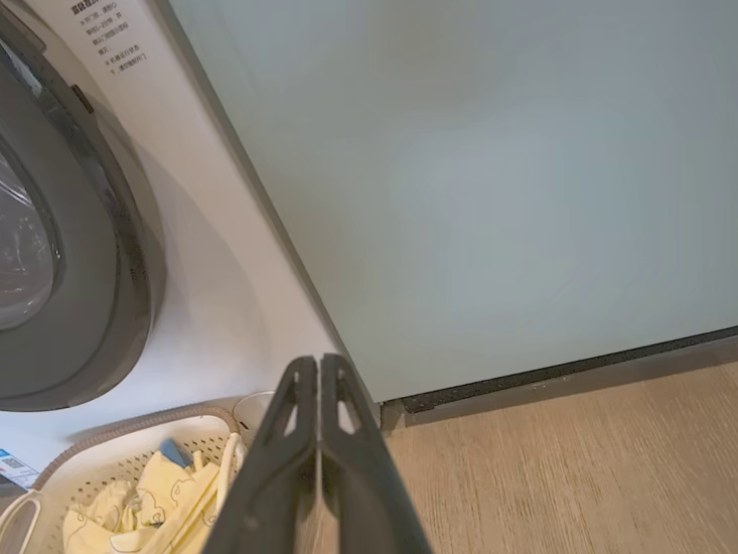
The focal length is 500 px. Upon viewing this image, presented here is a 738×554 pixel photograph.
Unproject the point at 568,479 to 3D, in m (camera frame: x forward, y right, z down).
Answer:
(0.509, 0.203, 0.208)

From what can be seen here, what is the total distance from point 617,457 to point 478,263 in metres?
0.264

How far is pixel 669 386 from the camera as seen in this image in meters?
0.562

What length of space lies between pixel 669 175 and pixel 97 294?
18.67 inches

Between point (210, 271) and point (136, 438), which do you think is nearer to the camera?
point (210, 271)

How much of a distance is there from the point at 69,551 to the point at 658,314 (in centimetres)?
65.8

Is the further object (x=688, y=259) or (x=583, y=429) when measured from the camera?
(x=583, y=429)

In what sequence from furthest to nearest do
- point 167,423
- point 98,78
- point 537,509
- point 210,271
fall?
point 167,423 → point 537,509 → point 210,271 → point 98,78

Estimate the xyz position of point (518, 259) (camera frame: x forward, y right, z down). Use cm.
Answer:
(43.8, 12.6, -1.5)

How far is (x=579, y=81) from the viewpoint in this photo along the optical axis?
348mm

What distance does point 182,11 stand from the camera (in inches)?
11.95

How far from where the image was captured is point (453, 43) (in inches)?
12.92

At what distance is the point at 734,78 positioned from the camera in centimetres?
35.3

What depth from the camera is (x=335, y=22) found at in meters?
0.316

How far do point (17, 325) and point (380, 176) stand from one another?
40.2 cm

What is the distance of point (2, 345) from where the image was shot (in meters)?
0.476

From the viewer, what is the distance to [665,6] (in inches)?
12.74

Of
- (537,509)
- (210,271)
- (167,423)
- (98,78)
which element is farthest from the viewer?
(167,423)

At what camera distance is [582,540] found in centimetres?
45.9

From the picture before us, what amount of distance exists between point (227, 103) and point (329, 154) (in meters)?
0.081

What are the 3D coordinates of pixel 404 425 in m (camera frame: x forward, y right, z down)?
(0.619, 0.043, 0.189)

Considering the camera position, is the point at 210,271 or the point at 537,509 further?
the point at 537,509

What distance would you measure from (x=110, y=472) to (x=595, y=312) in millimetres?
592
